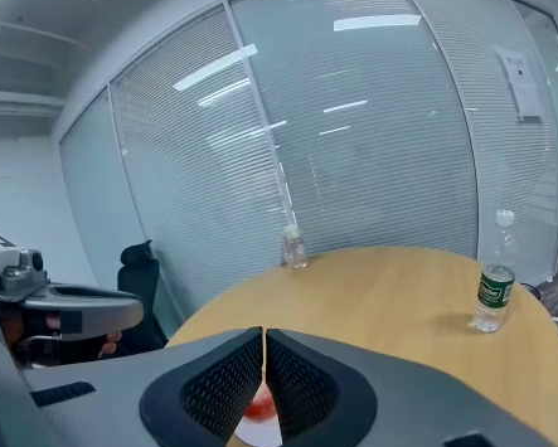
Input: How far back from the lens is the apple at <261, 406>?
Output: 19.4 centimetres.
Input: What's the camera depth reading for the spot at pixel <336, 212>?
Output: 91.9 centimetres.
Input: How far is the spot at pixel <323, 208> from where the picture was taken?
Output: 92.9 centimetres.
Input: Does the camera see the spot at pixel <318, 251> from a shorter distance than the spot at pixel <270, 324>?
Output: No.
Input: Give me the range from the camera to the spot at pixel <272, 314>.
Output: 50.7 centimetres.
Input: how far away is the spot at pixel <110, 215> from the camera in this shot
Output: 122.5 centimetres.
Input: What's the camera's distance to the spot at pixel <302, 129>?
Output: 87.4 centimetres.
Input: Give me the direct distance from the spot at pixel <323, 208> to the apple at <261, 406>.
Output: 83.7 centimetres.
